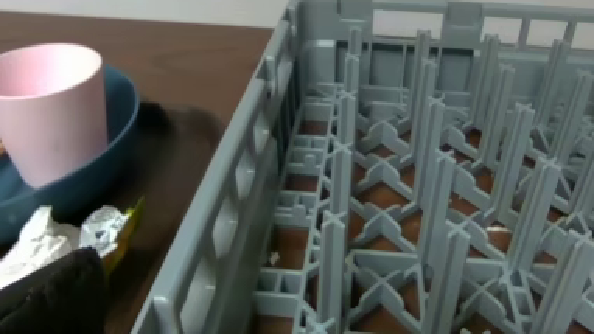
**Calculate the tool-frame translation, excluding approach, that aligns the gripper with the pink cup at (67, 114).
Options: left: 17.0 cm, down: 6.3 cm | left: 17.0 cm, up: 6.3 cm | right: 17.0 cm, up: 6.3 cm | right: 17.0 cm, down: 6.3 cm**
left: 17.0 cm, down: 6.3 cm

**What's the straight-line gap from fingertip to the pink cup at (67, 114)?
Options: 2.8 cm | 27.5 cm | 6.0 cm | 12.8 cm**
27.5 cm

